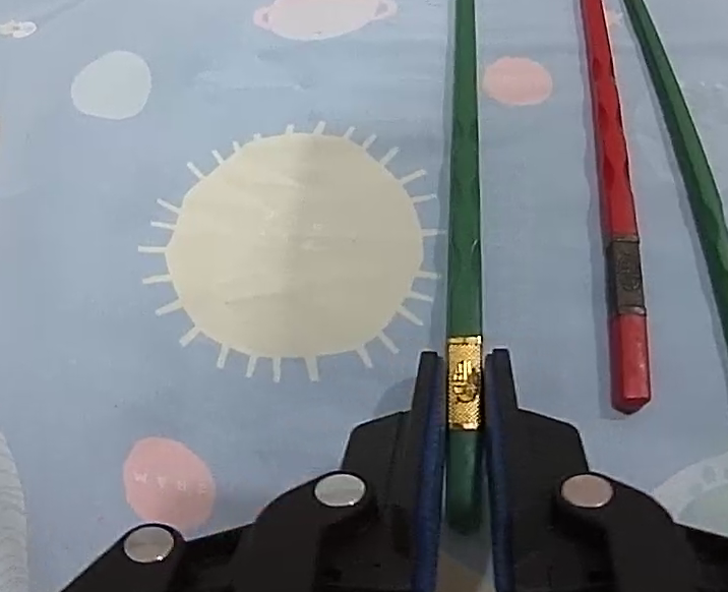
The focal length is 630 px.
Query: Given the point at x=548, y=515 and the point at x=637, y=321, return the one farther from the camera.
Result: The point at x=637, y=321
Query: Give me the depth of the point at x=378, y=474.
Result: 9.2 centimeters
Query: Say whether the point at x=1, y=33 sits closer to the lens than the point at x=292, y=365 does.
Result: No
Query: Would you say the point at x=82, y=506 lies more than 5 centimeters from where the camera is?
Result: Yes
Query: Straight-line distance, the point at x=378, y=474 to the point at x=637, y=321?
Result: 7.0 centimeters
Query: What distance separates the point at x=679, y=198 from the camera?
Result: 14.3 centimeters
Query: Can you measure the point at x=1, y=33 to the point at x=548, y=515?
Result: 23.5 centimeters
